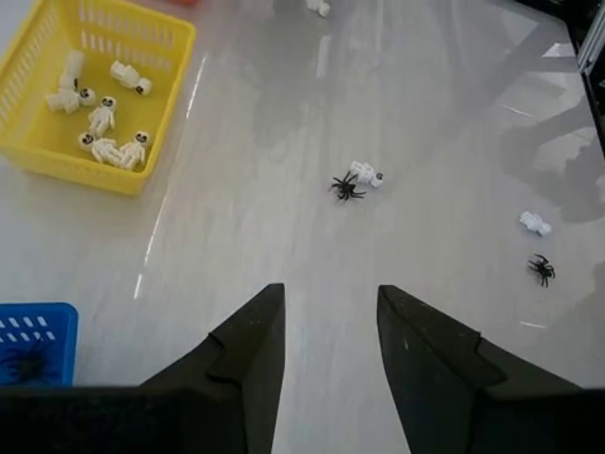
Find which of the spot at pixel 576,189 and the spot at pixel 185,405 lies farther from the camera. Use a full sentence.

For the spot at pixel 576,189 versus the spot at pixel 185,405, the deeper object is the spot at pixel 576,189.

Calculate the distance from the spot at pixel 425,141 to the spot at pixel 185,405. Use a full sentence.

A string stretched from the spot at pixel 425,141 to the spot at pixel 185,405 would measure 17.5 in.

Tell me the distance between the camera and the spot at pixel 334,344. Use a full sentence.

The spot at pixel 334,344 lies at roughly 12.8 in from the camera.

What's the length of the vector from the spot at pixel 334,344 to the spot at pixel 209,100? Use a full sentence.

The 3D distance between the spot at pixel 334,344 and the spot at pixel 209,100 comes to 9.6 in.

